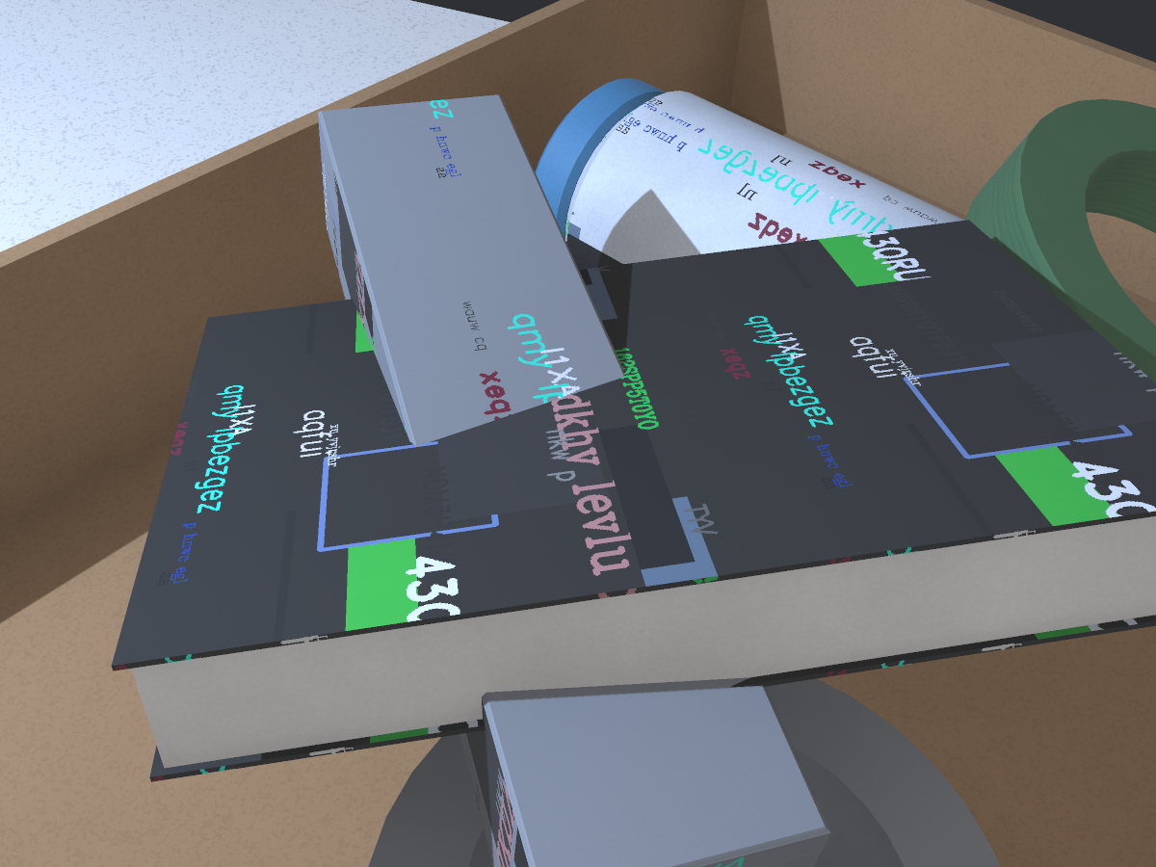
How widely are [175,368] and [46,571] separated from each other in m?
0.063

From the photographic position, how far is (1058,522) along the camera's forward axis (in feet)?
0.639

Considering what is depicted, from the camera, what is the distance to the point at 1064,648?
31.3 cm

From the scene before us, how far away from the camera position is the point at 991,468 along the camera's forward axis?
0.209m

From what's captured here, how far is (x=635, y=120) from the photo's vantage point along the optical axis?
356mm

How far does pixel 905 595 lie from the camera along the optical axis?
19.9 cm

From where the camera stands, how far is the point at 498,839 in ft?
0.669

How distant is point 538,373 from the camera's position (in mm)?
246

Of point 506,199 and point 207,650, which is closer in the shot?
point 207,650

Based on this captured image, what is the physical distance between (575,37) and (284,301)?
0.127 meters

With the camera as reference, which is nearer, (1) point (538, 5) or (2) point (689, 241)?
(2) point (689, 241)

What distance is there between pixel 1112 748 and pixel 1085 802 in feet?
0.057

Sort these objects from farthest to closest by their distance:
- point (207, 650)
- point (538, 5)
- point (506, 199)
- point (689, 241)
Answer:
1. point (538, 5)
2. point (689, 241)
3. point (506, 199)
4. point (207, 650)

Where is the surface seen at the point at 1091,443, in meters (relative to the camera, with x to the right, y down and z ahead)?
(0.086, 0.002, 0.213)

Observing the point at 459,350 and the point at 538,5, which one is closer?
the point at 459,350

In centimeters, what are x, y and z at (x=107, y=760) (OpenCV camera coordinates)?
(-10.4, 7.2, 28.1)

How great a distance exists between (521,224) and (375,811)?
130 millimetres

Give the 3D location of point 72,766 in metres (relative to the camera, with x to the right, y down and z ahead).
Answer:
(-0.111, 0.073, 0.279)

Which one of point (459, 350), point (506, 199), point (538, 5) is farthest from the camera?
point (538, 5)

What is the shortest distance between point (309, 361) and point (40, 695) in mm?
105

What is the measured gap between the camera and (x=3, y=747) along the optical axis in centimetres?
28.2

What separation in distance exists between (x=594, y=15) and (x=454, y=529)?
0.250 meters

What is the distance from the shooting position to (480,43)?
37.5 centimetres
